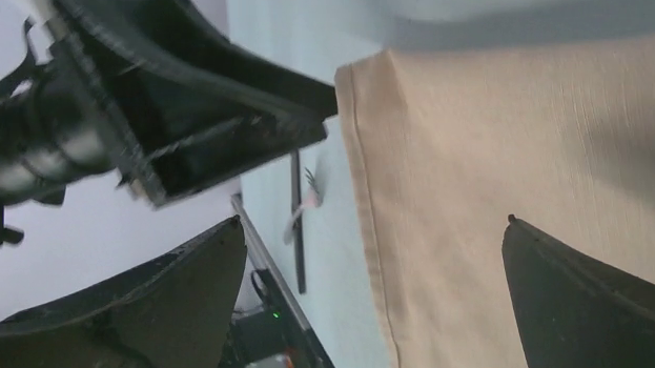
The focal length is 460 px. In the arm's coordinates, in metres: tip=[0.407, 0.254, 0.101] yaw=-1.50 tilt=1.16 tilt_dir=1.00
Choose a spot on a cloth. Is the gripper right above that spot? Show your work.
Cloth: at (638, 141)
Spot straight below the gripper: (552, 185)
Error right in the image ≈ 0.033 m
Error up in the image ≈ 0.026 m
Image right, in the arm's axes = (cos(yaw), sin(yaw)) = (cos(-1.50), sin(-1.50)) = (0.071, -0.997)
Image up, in the arm's axes = (-sin(yaw), cos(yaw)) = (0.997, 0.071)
Move = error right × image right + error up × image up = 0.033 × (0.071, -0.997) + 0.026 × (0.997, 0.071) = (0.028, -0.031) m
Target = tip + move = (0.407, 0.254) + (0.028, -0.031) = (0.435, 0.223) m
Length of the move = √(0.028² + (-0.031)²) = 0.042 m
Lined up (within 0.02 m)? 0.042 ≥ 0.02, so no
